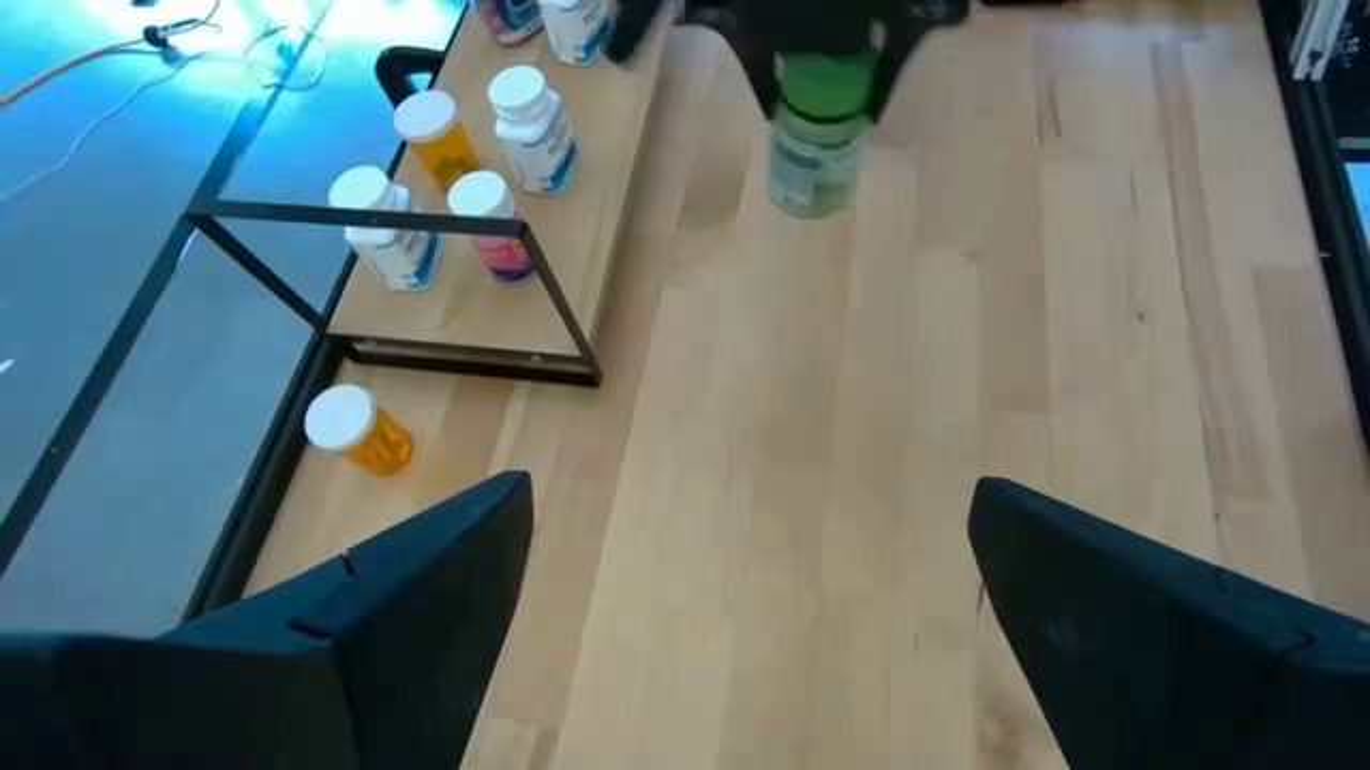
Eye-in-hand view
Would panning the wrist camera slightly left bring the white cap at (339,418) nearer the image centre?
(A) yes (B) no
A
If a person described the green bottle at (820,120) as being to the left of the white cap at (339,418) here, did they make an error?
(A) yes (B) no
A
